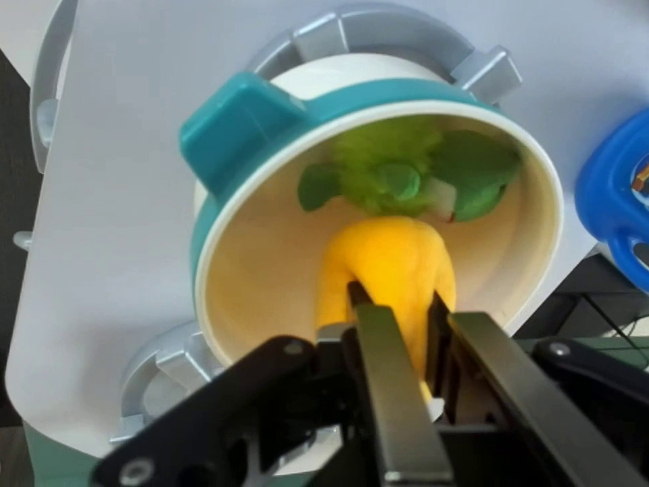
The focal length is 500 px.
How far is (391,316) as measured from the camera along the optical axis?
5.04 inches

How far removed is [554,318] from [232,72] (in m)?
2.391

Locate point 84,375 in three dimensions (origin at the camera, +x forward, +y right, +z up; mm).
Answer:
(272, -135, -74)

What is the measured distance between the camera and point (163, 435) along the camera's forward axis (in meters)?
0.084

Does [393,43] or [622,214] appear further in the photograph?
[622,214]

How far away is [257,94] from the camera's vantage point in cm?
11.8

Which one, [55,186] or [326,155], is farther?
[55,186]

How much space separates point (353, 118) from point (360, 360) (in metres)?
0.058

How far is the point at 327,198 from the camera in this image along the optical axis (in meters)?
0.171

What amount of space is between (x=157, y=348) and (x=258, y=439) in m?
0.177

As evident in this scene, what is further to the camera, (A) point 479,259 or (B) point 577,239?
(B) point 577,239

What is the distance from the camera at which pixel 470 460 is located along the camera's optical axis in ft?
0.243

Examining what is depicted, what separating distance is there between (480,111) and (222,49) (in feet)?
0.347

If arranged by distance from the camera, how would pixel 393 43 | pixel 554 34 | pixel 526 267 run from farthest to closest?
pixel 554 34 > pixel 393 43 > pixel 526 267

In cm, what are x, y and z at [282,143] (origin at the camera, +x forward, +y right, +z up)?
(12.4, -1.1, 2.5)

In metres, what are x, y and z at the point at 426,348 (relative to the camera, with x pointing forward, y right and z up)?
(0.155, 0.031, -0.032)

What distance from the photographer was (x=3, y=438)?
181.7 cm

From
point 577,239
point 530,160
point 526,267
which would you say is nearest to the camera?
point 530,160

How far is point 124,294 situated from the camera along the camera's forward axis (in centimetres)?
24.6

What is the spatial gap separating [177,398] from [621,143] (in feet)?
0.887

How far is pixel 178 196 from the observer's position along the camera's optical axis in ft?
0.723

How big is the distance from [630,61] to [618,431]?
0.194m

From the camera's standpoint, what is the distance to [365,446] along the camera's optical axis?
88 millimetres
